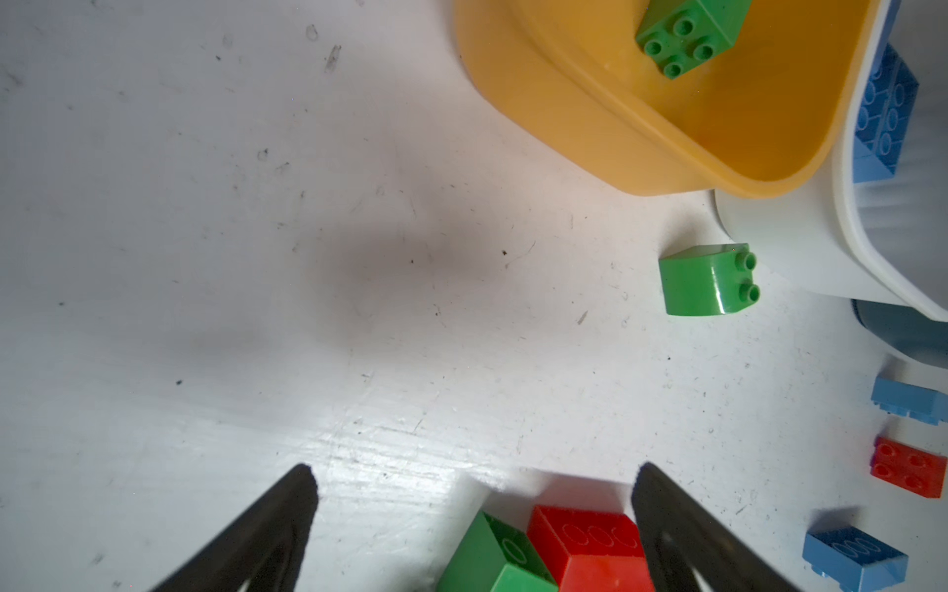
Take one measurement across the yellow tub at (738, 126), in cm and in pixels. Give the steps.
Actual size ≈ 14.2 cm
Edges: (487, 99), (849, 99)
Size in pixels = 849 − 487 = 362 px
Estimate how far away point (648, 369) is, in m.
0.195
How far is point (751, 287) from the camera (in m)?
0.170
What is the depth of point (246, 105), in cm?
12.3
